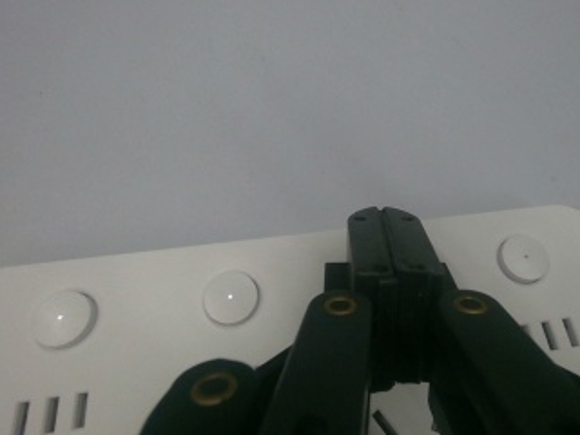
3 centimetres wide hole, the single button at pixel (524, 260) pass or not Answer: yep
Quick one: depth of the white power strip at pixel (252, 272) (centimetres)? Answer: Depth: 10.7 centimetres.
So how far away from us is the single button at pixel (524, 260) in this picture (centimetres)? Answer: It's about 11.0 centimetres away.
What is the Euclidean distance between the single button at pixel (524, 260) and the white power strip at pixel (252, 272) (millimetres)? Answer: That's roughly 76 millimetres.
